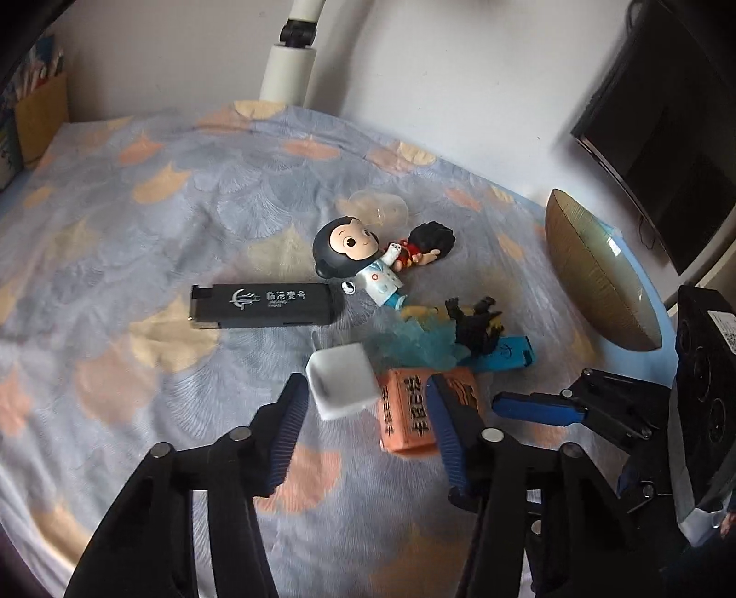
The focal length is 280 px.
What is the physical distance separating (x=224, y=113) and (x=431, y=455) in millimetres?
329

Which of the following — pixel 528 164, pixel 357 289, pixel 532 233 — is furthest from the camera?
pixel 528 164

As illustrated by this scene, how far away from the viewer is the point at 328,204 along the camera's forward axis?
0.219 m

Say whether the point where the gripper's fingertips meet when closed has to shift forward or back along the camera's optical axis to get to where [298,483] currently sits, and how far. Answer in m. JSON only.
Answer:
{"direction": "back", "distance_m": 0.020}

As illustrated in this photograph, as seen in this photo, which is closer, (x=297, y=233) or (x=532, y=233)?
(x=297, y=233)

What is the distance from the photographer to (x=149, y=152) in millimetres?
188

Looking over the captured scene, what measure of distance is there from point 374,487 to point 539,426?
5.31 inches

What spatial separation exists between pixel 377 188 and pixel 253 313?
0.597ft

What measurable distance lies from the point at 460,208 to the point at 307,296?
22.1 cm

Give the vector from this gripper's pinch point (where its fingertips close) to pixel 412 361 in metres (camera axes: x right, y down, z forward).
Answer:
(0.026, -0.006, 0.016)

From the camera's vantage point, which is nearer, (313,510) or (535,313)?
(313,510)

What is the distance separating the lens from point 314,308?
154 millimetres

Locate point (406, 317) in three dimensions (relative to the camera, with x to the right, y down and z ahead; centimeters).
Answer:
(2.7, 0.6, 17.9)

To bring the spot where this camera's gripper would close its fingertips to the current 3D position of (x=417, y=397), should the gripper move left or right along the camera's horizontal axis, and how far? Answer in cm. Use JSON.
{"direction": "right", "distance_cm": 2.7}

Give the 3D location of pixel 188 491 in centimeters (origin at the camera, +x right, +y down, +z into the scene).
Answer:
(-5.3, 5.6, 6.0)

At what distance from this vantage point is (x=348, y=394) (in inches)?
4.64

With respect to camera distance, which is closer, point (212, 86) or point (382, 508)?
point (382, 508)

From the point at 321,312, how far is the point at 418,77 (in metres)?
0.328

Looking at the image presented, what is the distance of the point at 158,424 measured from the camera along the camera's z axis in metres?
0.101

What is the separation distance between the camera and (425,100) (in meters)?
0.295

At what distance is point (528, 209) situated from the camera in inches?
15.43

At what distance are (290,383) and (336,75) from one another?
35.0 centimetres

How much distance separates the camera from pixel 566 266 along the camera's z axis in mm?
251

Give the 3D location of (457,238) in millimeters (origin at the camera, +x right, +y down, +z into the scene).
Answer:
(90, -67, 257)

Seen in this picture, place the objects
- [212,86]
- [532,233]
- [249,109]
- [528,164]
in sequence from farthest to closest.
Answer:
[528,164] > [532,233] > [212,86] > [249,109]

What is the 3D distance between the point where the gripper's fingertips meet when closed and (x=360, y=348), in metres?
0.016

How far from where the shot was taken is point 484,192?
0.345 meters
